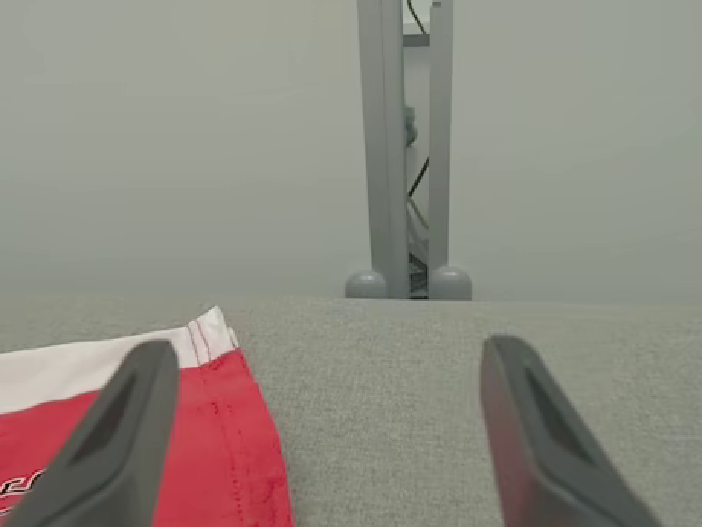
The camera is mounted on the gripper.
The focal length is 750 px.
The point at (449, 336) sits 35.9 centimeters from the camera.
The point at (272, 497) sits 24.2 centimeters from the camera.
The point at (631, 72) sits 60.3 centimeters from the camera.
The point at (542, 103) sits 62.3 centimeters from the camera.
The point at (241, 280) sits 71.8 centimeters from the camera.
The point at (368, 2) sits 60.2 centimeters from the camera.
